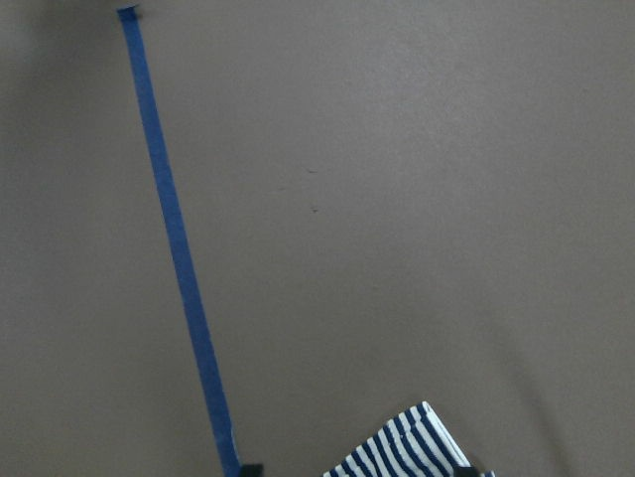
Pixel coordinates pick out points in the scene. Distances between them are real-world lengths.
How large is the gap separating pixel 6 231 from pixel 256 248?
0.152m

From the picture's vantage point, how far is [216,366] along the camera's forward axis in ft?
0.776

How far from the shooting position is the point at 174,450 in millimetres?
231

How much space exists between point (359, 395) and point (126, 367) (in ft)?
0.406

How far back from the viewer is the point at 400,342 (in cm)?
22.5

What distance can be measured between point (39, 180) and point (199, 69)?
0.383 ft

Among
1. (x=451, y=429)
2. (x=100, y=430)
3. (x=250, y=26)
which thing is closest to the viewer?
(x=451, y=429)

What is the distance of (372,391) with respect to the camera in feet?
0.729

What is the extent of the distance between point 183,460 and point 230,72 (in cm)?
21.4

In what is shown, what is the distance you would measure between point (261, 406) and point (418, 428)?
0.077m

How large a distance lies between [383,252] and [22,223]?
21.1cm

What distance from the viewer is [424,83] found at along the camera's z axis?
25.4 centimetres

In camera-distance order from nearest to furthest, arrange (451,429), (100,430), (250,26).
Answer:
(451,429) → (100,430) → (250,26)

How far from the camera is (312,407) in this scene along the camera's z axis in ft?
0.740

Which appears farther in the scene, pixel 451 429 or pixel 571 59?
pixel 571 59

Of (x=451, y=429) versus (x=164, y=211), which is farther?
(x=164, y=211)

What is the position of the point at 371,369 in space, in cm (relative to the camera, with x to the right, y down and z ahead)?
(2.6, 6.5, 22.4)

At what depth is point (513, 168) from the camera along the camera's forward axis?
239 mm

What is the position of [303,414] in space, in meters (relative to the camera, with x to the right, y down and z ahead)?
(-0.008, 0.087, 0.226)

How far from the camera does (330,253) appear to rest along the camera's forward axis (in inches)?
9.47

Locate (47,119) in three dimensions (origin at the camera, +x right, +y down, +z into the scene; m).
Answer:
(-0.167, -0.072, 0.281)

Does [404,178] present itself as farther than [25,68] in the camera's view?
No

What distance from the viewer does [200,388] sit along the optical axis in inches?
9.27
